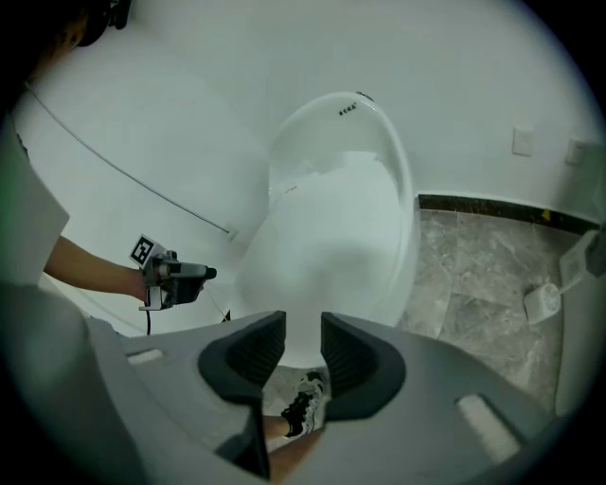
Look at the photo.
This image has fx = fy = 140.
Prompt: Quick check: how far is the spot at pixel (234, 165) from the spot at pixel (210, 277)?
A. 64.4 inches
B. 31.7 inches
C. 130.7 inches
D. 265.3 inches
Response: B.

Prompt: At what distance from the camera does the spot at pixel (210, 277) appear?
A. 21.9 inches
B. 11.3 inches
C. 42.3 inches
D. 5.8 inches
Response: B.

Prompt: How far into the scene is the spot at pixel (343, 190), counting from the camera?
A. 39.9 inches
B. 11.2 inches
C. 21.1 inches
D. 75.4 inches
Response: B.

